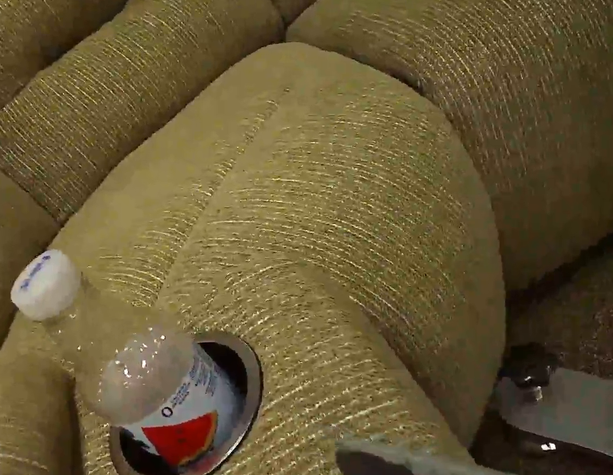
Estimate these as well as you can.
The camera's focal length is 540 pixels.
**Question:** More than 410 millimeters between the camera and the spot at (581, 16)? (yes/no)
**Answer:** Yes

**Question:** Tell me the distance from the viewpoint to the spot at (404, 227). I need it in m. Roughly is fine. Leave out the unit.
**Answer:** 0.53

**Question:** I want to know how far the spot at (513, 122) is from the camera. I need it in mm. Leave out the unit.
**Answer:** 664

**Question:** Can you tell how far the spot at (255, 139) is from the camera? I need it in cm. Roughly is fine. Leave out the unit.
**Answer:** 65

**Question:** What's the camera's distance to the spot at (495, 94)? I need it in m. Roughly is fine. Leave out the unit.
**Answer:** 0.65

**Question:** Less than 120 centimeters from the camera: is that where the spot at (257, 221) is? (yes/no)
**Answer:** Yes

